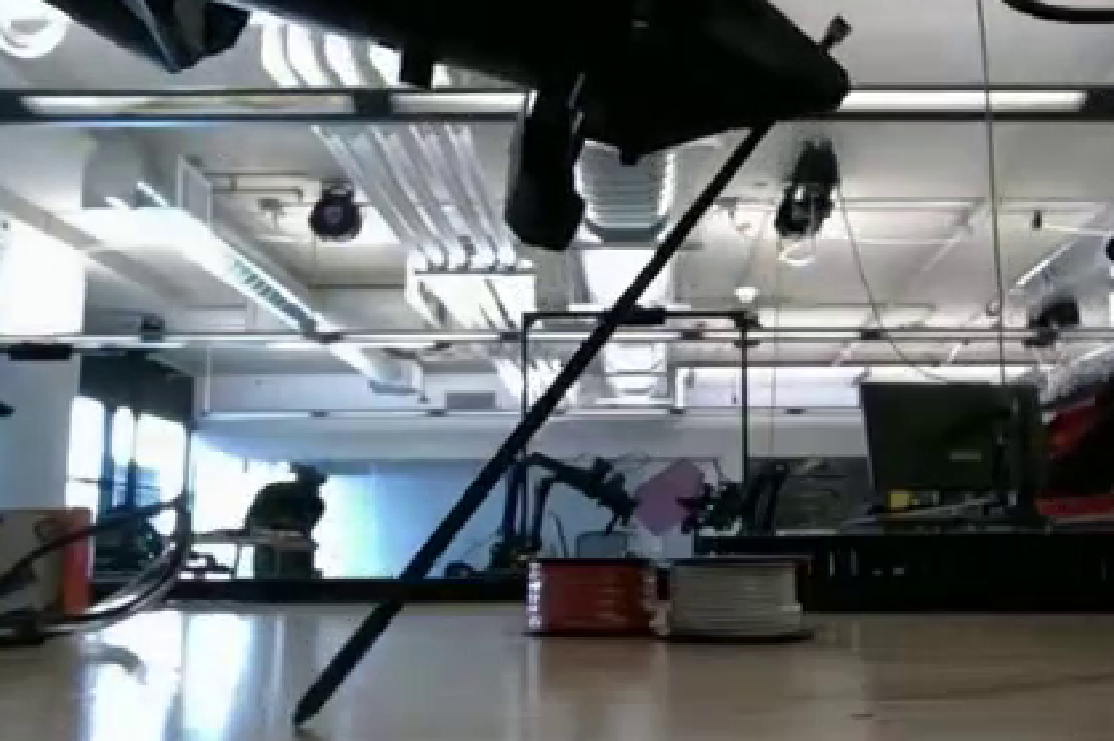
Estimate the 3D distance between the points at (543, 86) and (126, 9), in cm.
13.0
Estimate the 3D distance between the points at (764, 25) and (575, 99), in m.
0.069
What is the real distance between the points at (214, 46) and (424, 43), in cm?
9.9
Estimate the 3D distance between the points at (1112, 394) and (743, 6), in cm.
26.7
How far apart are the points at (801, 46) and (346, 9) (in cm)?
14.4
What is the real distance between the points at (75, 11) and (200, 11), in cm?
5.5
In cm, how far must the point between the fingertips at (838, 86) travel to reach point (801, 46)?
2.3
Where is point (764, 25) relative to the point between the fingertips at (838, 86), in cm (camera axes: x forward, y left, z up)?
-2.3, 2.9, 1.0
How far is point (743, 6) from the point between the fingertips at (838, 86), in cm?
4.7
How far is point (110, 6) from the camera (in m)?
0.265
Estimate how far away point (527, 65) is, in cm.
26.4
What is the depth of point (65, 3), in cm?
26.4
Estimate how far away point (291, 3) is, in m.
0.246
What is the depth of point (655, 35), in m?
0.293
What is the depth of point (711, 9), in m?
0.245
